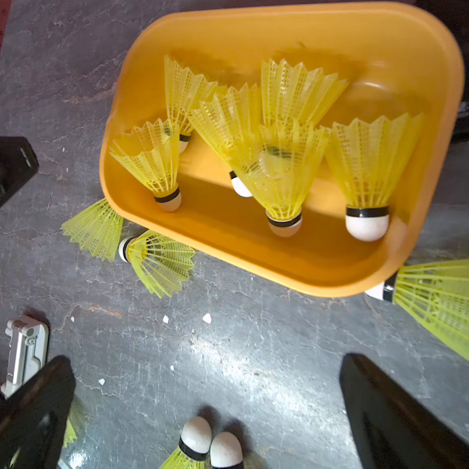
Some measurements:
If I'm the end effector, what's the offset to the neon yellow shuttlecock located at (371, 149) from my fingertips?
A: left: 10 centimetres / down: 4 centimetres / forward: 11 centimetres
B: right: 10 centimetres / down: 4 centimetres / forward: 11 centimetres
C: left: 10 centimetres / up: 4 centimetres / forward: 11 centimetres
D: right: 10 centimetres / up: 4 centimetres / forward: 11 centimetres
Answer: D
